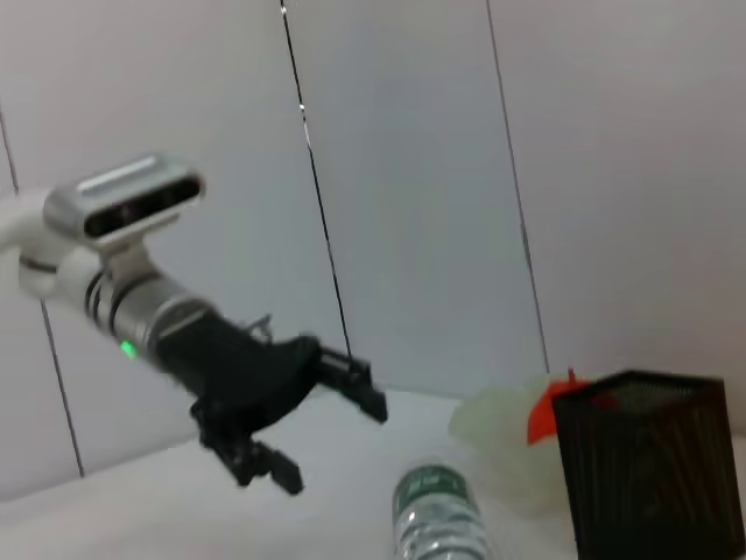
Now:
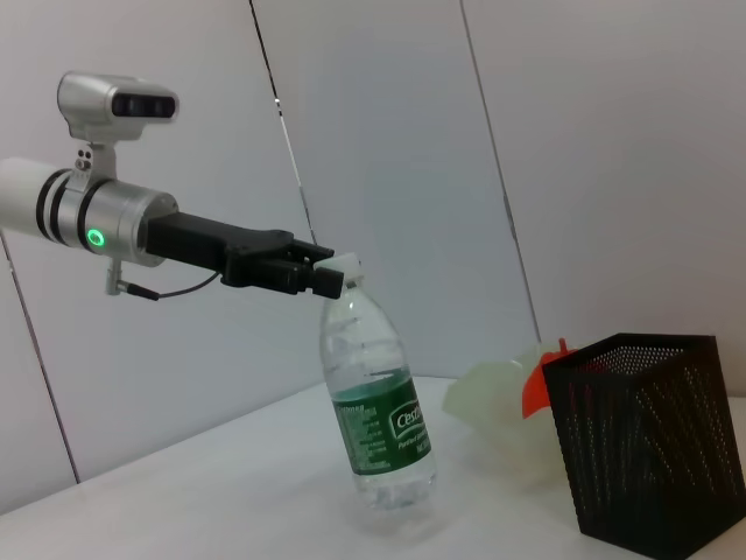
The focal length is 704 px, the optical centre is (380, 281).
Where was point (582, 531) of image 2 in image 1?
[580, 557]
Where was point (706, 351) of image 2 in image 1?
[714, 394]
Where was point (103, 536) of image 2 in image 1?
[107, 531]
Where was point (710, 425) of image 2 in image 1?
[712, 464]
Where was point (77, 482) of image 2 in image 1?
[81, 476]
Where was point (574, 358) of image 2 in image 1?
[583, 390]
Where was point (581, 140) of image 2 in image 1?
[601, 175]
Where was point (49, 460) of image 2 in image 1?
[57, 452]
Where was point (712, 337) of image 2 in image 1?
[720, 381]
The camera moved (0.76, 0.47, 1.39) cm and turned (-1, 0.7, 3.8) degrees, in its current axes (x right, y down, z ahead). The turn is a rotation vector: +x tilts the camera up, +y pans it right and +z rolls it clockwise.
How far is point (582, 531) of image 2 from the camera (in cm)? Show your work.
In image 1: (580, 557)
Lens distortion: small
Corrected for the turn = (580, 557) rotated by (1, -0.7, -3.8) degrees = (587, 529)
Shift in x = 587 - 582 = 5 px, too small to triangulate
Estimated depth ≈ 44.2 cm
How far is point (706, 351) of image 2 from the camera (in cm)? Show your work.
In image 1: (714, 394)
Lens distortion: small
Corrected for the turn = (714, 394) rotated by (1, -0.7, -3.8) degrees = (709, 359)
Shift in y = 359 - 351 = 8 px, too small to triangulate
Estimated depth ≈ 39.6 cm
